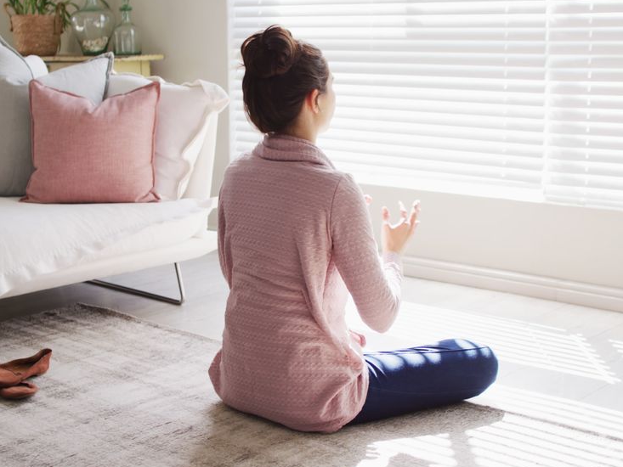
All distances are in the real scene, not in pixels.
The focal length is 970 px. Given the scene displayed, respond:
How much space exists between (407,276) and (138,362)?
1492 millimetres

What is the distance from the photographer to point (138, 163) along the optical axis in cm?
327

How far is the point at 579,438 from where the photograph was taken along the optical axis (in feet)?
7.40

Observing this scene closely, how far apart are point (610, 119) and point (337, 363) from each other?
170cm

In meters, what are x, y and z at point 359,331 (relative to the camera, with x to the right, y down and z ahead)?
(0.16, 0.32, 3.19)

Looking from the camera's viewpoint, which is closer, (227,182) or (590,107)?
(227,182)

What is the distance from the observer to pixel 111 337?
3.08m

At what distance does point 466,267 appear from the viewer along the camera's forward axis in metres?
3.83

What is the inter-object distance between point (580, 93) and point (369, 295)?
1.70 meters

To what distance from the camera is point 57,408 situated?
2.47 meters

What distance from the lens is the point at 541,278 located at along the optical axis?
3619 mm

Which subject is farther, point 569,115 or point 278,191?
point 569,115

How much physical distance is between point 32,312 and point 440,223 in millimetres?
1619

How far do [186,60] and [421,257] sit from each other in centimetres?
163

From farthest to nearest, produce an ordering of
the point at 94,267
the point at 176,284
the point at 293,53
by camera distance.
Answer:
the point at 176,284 > the point at 94,267 > the point at 293,53

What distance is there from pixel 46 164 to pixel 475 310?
1575 mm

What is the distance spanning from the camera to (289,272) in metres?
2.12

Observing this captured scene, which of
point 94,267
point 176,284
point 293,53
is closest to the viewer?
point 293,53

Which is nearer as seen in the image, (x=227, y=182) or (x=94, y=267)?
(x=227, y=182)

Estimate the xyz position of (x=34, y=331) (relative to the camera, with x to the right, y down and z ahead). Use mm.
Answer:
(-909, 322, 3151)

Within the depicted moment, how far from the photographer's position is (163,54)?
4.87m

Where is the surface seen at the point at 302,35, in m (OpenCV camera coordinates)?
(-0.04, -0.88, 4.30)

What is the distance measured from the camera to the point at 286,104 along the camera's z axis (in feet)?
6.83
